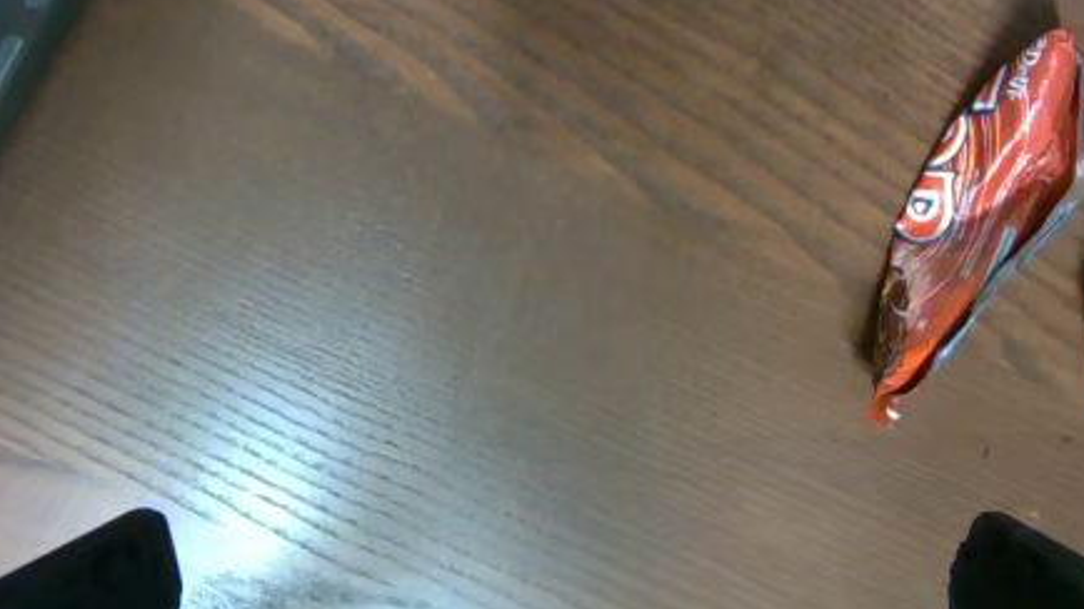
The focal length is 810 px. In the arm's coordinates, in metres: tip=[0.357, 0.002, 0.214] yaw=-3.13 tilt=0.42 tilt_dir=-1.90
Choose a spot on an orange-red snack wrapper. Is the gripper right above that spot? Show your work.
Orange-red snack wrapper: pixel (1010, 170)
Spot straight below the gripper: (473, 320)
Offset right in the picture: about 0.205 m
Offset up in the picture: about 0.062 m
Picture right, in the arm's axes = (cos(yaw), sin(yaw)) = (cos(-3.13), sin(-3.13)) = (-1.000, -0.012)
Picture up, in the arm's axes = (-sin(yaw), cos(yaw)) = (0.012, -1.000)
Move = offset right * picture right + offset up * picture up = 0.205 * (-1.000, -0.012) + 0.062 * (0.012, -1.000) = (-0.204, -0.064) m
Target = tip + move = (0.357, 0.002) + (-0.204, -0.064) = (0.153, -0.062) m
Length of the move = sqrt((-0.204)^2 + (-0.064)^2) = 0.214 m
Lined up (within 0.02 m)? 0.214 >= 0.02, so no
